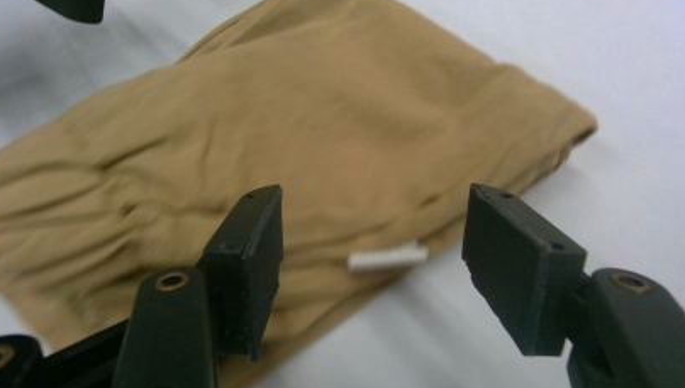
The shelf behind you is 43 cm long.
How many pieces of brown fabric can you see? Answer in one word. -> One
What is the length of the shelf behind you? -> The shelf behind you is 43 cm long.
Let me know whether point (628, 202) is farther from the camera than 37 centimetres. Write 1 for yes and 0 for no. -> 0
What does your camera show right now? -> A crumpled tan piece of fabric with a small white strip at its edge lies on a pale surface, with two dark gripper fingers in the foreground.
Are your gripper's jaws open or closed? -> They are open.
